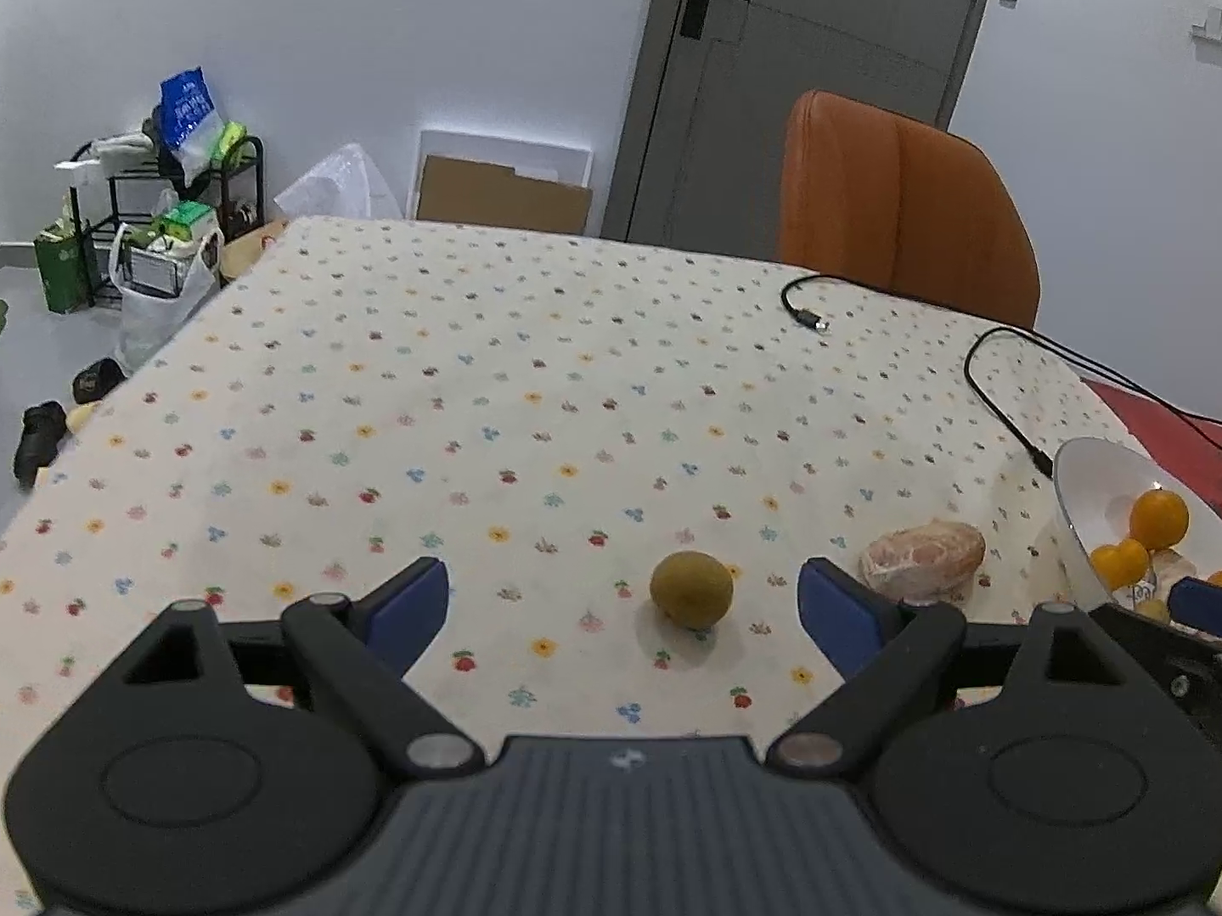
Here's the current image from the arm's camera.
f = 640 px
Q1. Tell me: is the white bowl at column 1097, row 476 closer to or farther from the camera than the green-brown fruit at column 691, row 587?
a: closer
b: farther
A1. b

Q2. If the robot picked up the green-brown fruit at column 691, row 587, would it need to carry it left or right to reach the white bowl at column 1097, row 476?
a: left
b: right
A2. b

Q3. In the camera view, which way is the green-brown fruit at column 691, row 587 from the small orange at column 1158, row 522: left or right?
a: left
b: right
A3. a

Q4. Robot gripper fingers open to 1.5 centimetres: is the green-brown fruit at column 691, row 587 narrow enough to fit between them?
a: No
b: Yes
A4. a

